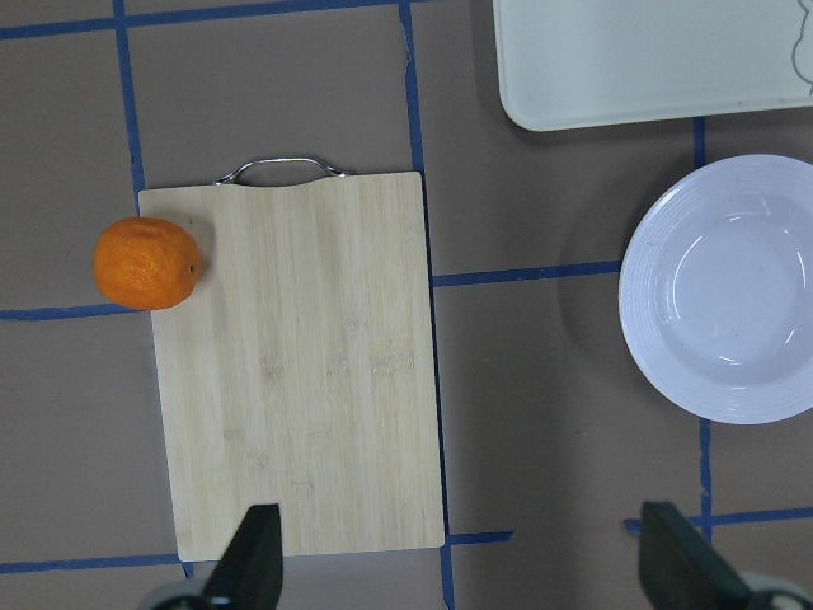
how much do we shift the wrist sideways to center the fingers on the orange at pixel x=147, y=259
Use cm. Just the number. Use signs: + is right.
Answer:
-20.7
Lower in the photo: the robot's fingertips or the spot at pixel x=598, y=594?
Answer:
The spot at pixel x=598, y=594
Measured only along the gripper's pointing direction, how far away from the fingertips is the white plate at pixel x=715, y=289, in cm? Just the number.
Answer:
35.5
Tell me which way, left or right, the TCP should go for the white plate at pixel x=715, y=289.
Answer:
right
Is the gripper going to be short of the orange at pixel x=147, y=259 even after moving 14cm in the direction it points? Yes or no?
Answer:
Yes
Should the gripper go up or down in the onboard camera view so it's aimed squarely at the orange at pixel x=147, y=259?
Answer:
up
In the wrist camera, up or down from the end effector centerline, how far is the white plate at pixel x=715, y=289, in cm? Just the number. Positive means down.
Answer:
-3.6
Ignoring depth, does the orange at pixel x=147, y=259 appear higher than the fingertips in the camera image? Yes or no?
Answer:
Yes
